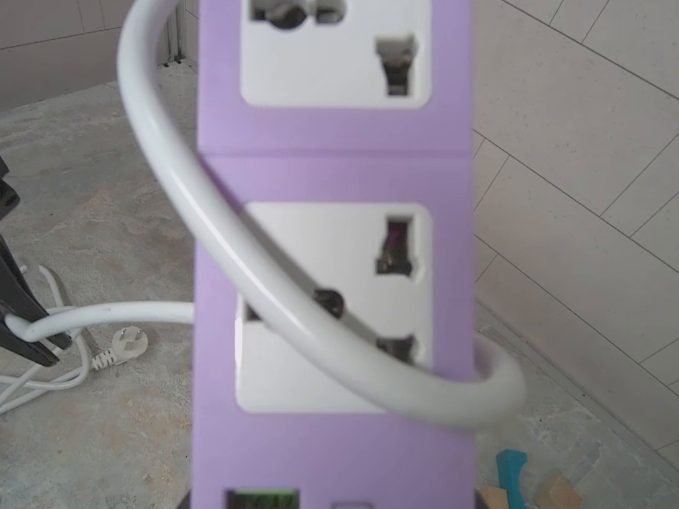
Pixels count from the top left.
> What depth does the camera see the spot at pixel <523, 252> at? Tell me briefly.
The spot at pixel <523, 252> lies at roughly 0.565 m from the camera.
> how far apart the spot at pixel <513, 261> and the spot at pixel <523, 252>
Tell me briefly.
Straight-line distance, the spot at pixel <513, 261> to the spot at pixel <523, 252>: 0.020 m.
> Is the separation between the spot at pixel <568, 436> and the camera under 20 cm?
No
